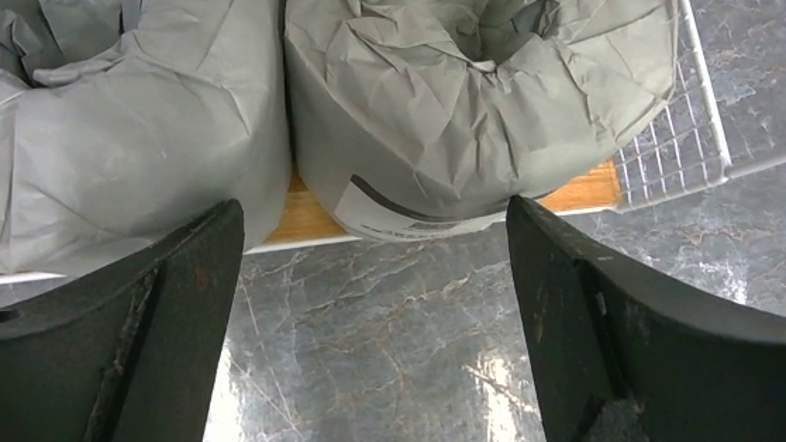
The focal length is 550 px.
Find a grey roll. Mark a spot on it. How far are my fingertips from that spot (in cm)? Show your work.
Where the fingertips would meet: pixel (375, 213), depth ≈ 14.9 cm
Grey roll: pixel (481, 11), depth ≈ 16.0 cm
Forward = object depth − fingertip depth = 16.0 − 14.9 = 1.1 cm
Right of the fingertips ≈ 3.1 cm
Down from the fingertips ≈ -5.7 cm
Straight-line distance = √(forward² + right² + down²) = √(1.1² + 3.1² + (-5.7)²) = 6.6 cm
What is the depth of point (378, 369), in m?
0.232
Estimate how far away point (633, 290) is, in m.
0.084
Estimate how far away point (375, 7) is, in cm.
13.5
